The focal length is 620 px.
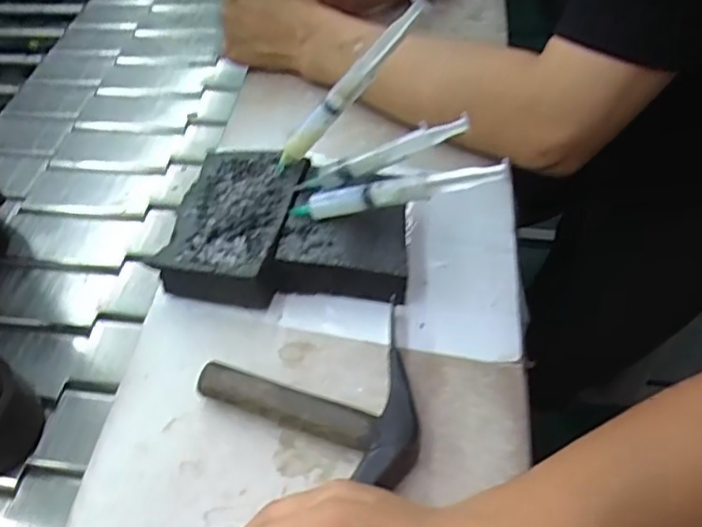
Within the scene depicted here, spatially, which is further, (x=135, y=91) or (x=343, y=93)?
(x=135, y=91)

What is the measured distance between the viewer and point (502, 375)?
1.250 feet

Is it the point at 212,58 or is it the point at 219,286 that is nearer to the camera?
the point at 219,286

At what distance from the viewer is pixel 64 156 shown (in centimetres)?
63.5

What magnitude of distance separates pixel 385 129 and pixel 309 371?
10.19 inches

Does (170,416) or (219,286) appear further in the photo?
(219,286)

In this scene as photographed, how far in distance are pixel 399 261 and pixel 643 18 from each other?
0.778 feet

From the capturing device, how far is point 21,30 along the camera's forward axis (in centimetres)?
87.0

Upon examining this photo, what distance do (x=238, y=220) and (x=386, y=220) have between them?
10.3 cm

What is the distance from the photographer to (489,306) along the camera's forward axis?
1.374ft

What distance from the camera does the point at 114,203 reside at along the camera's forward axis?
1.915 feet

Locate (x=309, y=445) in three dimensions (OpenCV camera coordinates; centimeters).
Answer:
(-2.4, 10.5, 35.2)

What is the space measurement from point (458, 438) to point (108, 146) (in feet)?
1.579

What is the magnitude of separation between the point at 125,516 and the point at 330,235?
0.691 feet

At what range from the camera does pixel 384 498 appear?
0.286 metres

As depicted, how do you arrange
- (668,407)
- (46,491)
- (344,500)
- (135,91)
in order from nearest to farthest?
1. (344,500)
2. (668,407)
3. (46,491)
4. (135,91)

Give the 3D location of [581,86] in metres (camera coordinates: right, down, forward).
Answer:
(0.162, -0.124, 0.445)

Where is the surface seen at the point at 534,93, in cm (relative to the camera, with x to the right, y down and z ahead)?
(13.0, -12.0, 44.8)

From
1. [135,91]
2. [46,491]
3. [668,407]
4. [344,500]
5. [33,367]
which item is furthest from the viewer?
[135,91]

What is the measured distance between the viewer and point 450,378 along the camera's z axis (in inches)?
14.97

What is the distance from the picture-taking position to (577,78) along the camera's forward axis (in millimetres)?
444

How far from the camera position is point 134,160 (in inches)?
24.26

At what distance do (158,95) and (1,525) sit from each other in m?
0.466
